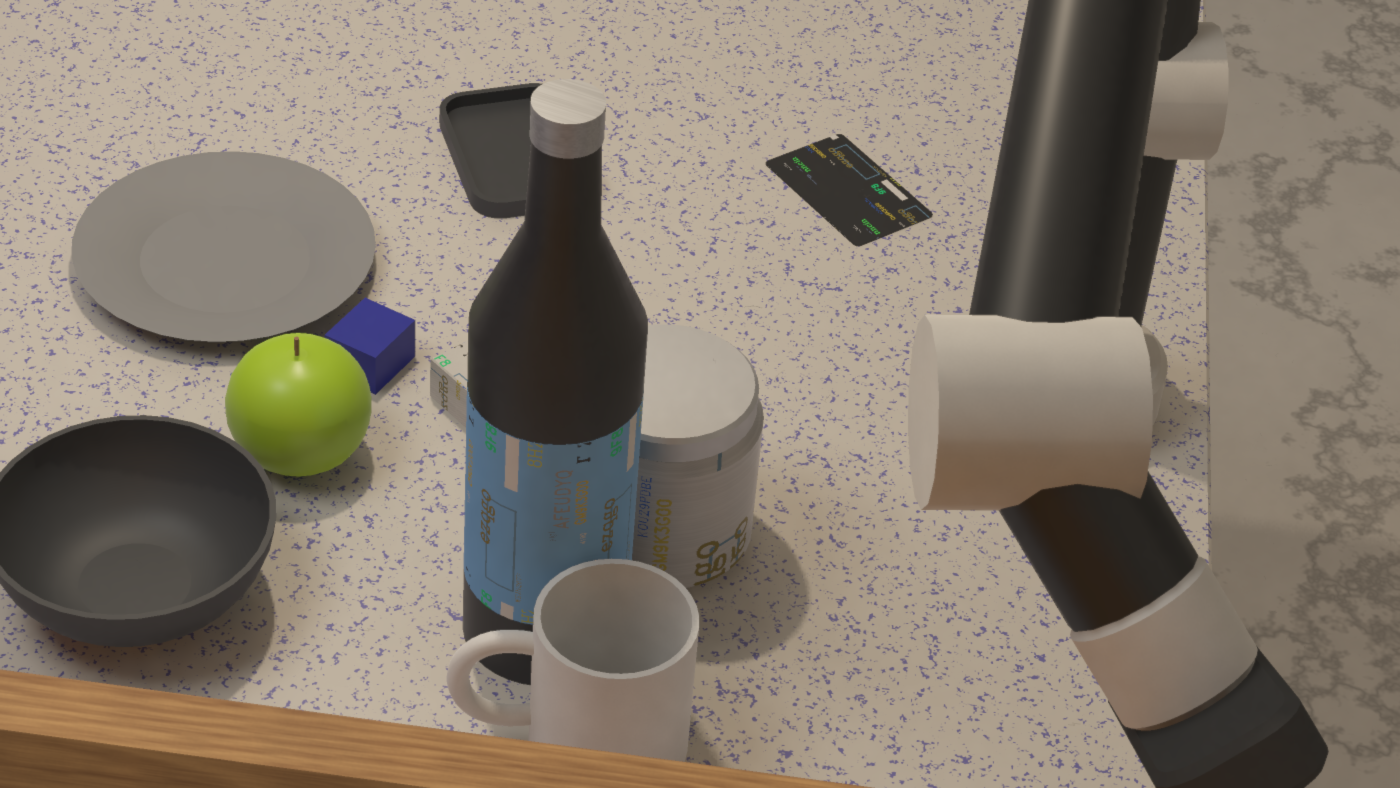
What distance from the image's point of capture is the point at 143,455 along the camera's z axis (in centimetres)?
141.7

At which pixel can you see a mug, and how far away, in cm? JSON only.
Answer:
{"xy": [605, 637], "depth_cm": 134.4}

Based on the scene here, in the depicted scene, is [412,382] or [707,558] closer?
[707,558]

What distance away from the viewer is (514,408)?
1256 mm

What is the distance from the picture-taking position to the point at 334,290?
1.542m

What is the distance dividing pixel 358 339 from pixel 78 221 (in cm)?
18.1

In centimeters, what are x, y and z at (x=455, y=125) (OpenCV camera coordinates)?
(-13.6, -14.9, 166.8)

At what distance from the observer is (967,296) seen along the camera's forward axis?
1592mm

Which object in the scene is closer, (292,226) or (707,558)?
(707,558)

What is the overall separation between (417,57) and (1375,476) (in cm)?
109.2

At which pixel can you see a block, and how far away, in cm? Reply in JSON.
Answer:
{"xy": [376, 341], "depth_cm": 149.6}

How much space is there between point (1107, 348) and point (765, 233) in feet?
2.168

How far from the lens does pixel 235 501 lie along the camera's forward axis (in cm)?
140.5

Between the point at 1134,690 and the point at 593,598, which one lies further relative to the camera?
the point at 593,598

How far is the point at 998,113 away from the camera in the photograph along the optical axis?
1715 mm

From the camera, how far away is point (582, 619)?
1332 millimetres

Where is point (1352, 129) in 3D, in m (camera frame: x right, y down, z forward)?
(0.621, -0.252, 2.858)

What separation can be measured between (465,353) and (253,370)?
0.118m

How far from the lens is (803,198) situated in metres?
1.644
